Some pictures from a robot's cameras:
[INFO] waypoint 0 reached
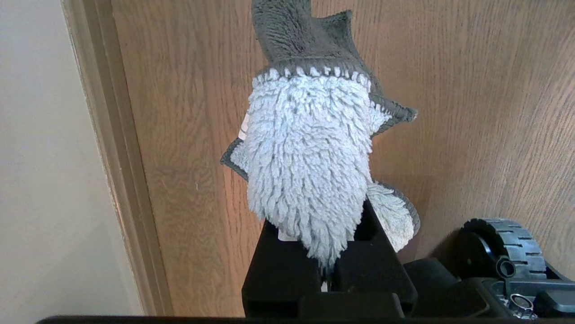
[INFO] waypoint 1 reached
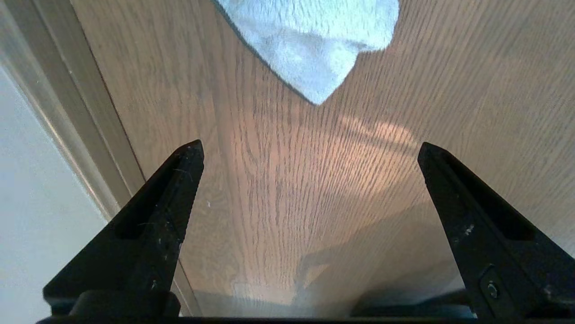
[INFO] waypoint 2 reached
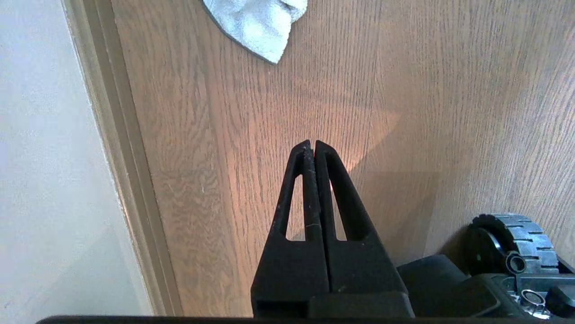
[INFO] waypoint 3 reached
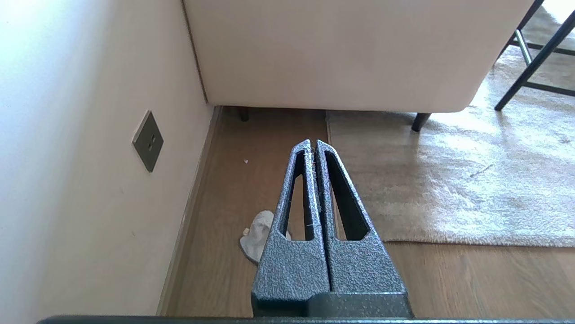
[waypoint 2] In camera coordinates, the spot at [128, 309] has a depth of 47.1 centimetres.
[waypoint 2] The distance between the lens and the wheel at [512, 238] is 42.2 centimetres.
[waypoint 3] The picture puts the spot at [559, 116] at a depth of 115.5 centimetres.
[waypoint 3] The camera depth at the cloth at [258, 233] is 75.4 centimetres.
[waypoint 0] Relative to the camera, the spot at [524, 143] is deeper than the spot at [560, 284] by 11.4 centimetres.
